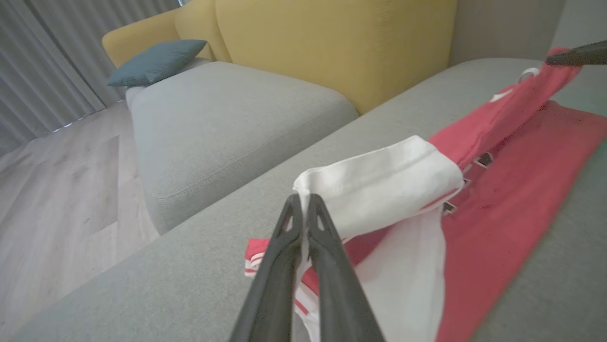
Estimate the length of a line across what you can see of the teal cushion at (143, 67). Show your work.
Physical size ~ 65.1 cm
Edges: (108, 83), (207, 41)
Apparent size = sqrt((207 - 108)**2 + (83 - 41)**2) = 108 px
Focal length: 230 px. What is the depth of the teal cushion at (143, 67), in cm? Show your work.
Depth = focal length * physical size / apparent size = 230 * 65.1 / 108 = 138.6 cm
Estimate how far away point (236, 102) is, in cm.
64.3
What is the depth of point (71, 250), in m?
0.905
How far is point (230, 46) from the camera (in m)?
1.246
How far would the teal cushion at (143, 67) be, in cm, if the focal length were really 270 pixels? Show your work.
Depth = focal length * physical size / apparent size = 270 * 65.1 / 108 = 162.8 cm
